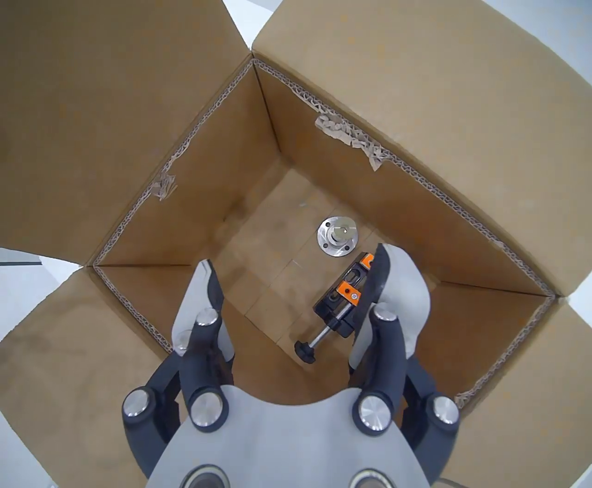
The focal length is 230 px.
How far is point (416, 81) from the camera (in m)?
0.156
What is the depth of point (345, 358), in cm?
30.4
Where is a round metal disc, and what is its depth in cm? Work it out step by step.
Location: (338, 237)
Edges: (317, 236), (358, 236)
Apparent size = 358 − 317 = 41 px
True size ≈ 5.7 cm
Distance from the camera = focal length × true size ÷ apparent size = 230 × 5.7 ÷ 41 = 32.0 cm
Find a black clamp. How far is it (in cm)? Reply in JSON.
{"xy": [340, 300], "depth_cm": 29.2}
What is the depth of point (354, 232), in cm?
31.2
